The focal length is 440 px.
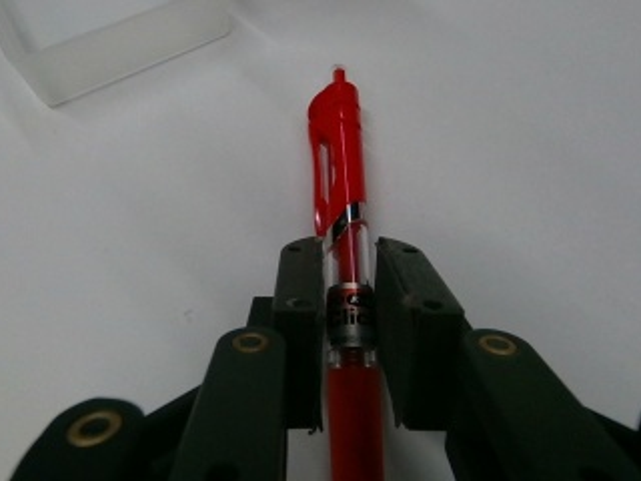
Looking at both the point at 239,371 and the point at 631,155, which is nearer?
the point at 239,371

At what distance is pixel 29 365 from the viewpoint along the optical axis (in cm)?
10.5

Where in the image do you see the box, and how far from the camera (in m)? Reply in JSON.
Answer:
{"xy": [129, 47], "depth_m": 0.142}

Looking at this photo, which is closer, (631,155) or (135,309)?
(135,309)

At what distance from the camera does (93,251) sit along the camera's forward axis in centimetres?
11.9

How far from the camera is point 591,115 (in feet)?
0.48

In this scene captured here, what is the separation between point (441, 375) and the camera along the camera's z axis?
2.82 inches

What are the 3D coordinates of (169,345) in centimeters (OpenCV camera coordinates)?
(-3.8, 2.7, 10.9)

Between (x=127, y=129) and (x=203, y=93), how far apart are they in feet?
0.09

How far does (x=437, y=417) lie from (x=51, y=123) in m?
0.14

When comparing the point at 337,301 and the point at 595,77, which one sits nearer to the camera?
the point at 337,301

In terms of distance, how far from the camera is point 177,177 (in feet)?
0.43

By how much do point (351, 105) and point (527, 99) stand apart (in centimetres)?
6.7

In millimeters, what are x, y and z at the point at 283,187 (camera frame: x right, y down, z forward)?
(-11, -16, 130)

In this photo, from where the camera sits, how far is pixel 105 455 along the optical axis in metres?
0.05

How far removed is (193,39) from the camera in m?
0.15

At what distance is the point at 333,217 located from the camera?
10.0 centimetres
